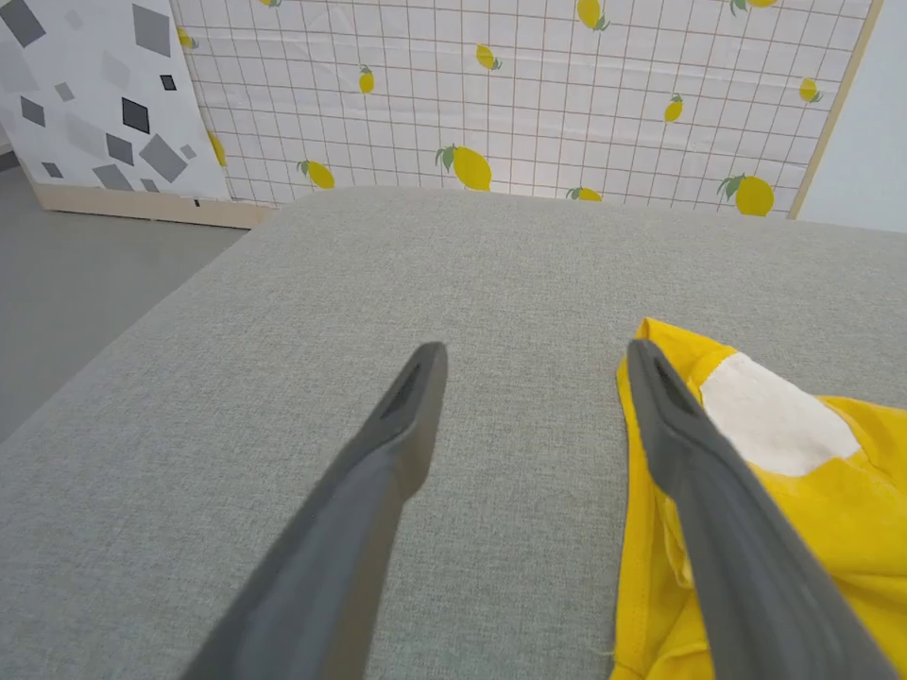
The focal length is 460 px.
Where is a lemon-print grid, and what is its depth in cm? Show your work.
Pixel: (556, 114)
Edge pixels: (201, 107), (830, 107)
Span in the image = 830 − 201 = 629 px
Real span ≈ 124.2 cm
Depth = focal length × real span ÷ span in the image = 460 × 124.2 ÷ 629 = 90.8 cm
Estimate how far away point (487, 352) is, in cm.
27.4
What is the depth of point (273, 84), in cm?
90.1
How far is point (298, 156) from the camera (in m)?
0.990
